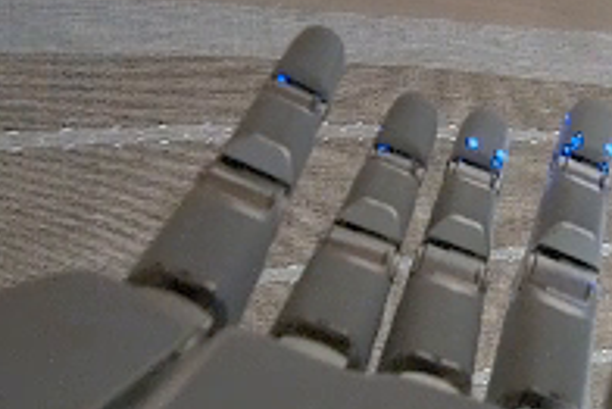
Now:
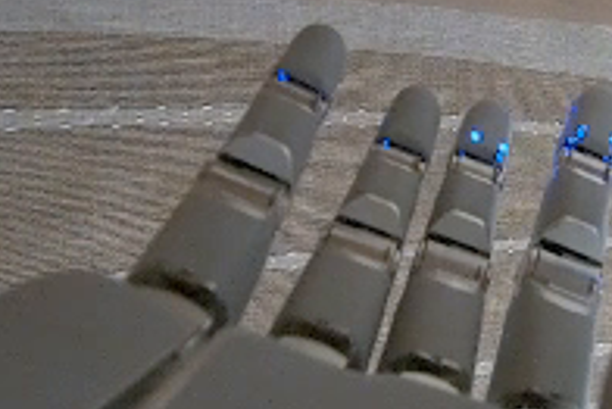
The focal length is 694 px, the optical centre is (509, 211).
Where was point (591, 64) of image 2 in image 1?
[588, 71]
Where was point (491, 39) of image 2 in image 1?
[488, 50]
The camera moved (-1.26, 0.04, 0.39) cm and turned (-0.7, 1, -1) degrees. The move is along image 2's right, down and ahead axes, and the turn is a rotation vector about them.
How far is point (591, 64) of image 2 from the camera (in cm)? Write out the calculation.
In image 1: (588, 71)
Lens distortion: small, but non-square pixels can throw off triangulation
Depth ~ 74.3 cm
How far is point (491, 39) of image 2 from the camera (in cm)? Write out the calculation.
In image 1: (488, 50)
Lens distortion: small, but non-square pixels can throw off triangulation
Depth ~ 67.4 cm
